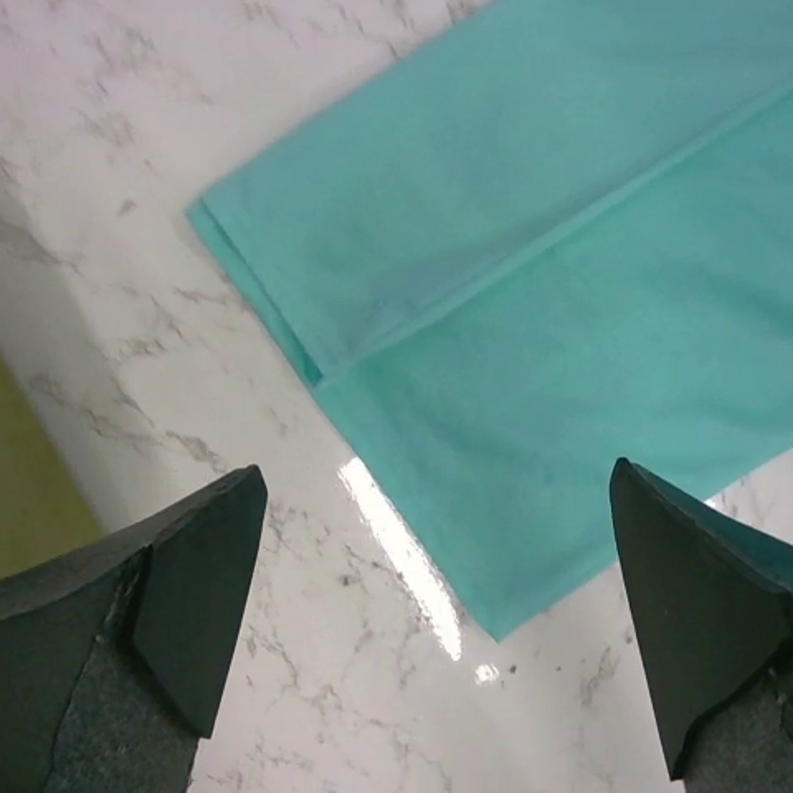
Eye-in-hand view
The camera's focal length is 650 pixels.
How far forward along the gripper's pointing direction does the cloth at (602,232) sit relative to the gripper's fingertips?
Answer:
23.0 centimeters.
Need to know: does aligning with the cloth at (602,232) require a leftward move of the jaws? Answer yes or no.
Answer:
No.
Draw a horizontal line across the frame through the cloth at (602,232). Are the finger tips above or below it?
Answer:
Below.
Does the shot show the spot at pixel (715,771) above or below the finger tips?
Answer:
Below.
